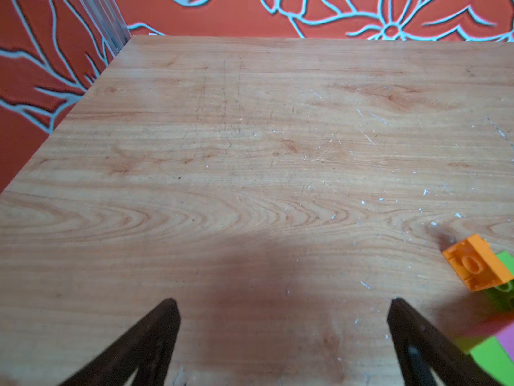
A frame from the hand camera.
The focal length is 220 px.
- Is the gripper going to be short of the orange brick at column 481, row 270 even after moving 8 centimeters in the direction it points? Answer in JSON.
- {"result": false}
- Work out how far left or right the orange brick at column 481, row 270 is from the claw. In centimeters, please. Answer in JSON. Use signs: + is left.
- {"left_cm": -14.3}
